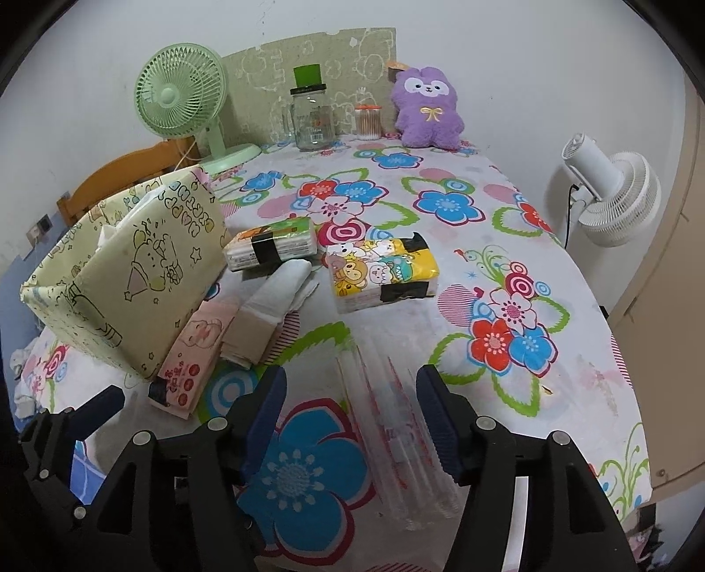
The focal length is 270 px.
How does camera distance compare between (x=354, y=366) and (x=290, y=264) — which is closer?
(x=354, y=366)

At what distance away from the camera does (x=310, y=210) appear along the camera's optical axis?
29.8cm

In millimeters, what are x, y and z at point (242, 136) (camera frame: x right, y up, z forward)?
(-291, 446, 593)

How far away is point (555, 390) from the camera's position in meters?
0.13

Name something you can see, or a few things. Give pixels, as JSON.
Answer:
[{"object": "clear plastic sheet", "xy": [397, 440]}]

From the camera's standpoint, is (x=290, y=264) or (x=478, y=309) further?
(x=290, y=264)

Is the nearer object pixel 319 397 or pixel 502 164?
pixel 319 397

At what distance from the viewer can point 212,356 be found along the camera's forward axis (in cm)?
16.0

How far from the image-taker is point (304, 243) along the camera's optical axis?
20.3cm

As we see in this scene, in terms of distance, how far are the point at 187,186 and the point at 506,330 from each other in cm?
25.9

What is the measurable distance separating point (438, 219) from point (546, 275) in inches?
4.84

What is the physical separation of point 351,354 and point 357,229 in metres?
0.14

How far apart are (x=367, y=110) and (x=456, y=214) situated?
366mm

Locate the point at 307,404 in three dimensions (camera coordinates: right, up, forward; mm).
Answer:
(-24, -58, 144)

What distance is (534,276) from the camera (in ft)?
0.64

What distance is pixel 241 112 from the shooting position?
0.54 meters

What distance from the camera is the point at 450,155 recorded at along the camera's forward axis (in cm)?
41.8

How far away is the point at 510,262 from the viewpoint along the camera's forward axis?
0.687 ft
